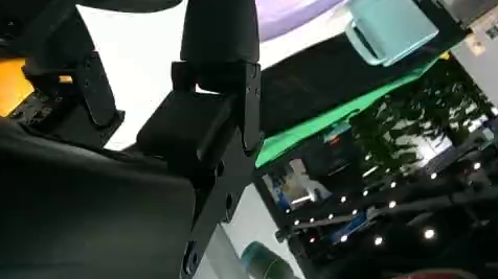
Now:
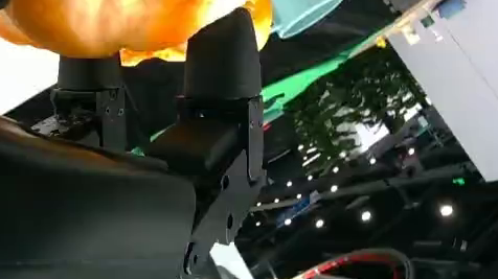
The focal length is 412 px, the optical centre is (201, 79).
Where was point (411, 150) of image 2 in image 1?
[477, 165]
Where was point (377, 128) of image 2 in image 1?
[439, 141]
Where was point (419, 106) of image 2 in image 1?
[484, 117]
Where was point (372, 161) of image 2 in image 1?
[434, 176]
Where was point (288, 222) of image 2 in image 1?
[344, 238]
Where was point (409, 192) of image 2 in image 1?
[476, 210]
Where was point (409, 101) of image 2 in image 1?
[473, 113]
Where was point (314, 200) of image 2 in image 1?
[371, 216]
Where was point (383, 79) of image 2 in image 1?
[444, 90]
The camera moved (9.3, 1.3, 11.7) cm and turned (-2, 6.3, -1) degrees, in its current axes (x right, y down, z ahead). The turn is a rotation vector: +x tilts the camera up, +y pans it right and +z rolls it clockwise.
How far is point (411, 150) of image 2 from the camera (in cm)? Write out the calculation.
In image 1: (477, 165)
Lens distortion: small
Without the rotation = (477, 165) rotated by (2, -6.3, 1) degrees = (413, 149)
Parallax in x = 413 - 411 = 2 px, too small to triangulate
Depth by eye ~ 472.7 cm
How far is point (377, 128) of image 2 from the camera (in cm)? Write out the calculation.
In image 1: (439, 141)
Lens distortion: small
Without the rotation = (439, 141) rotated by (2, -6.3, 1) degrees = (380, 127)
Parallax in x = 380 - 377 = 3 px, too small to triangulate
Depth by eye ~ 431.0 cm
